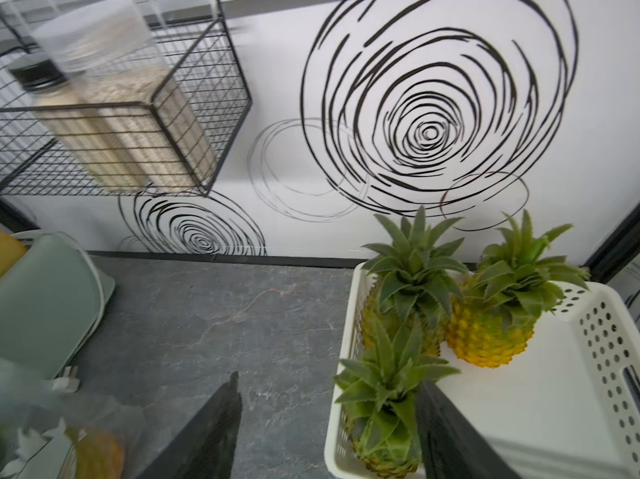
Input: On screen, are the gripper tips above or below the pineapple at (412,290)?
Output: Below
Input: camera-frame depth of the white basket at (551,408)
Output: 34.5 cm
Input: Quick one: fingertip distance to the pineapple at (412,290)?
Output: 18.9 cm
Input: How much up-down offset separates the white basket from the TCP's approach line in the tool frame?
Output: Down by 24.6 cm
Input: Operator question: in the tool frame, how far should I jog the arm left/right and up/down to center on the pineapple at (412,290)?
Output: Right by 8.1 cm, down by 7.2 cm
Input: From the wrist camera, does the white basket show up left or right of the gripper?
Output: Right
